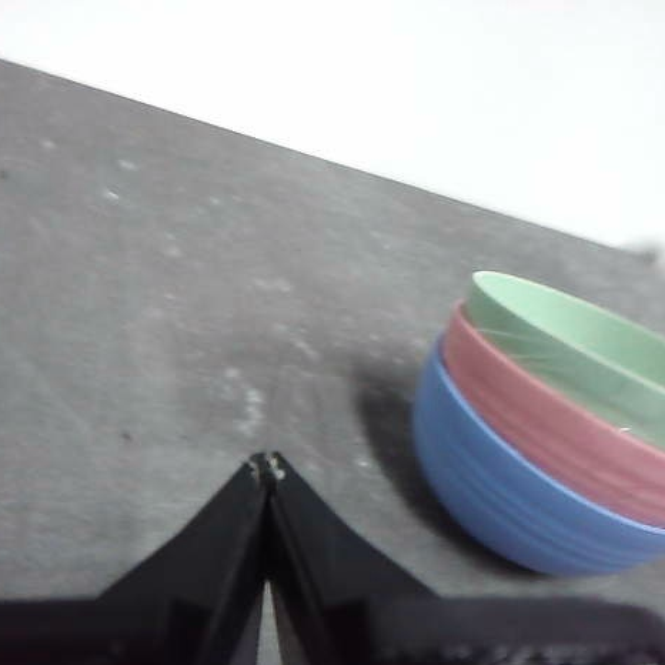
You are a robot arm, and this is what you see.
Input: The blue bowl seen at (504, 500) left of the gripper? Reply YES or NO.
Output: NO
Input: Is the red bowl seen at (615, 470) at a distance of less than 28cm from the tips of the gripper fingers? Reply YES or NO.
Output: YES
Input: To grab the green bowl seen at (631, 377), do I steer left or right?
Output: Right
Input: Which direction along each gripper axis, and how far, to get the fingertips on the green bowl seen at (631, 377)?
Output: 13.5cm to the right; 2.4cm down; 10.6cm forward
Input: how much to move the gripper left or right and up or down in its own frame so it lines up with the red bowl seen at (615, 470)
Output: 13.5cm to the right; 6.3cm down
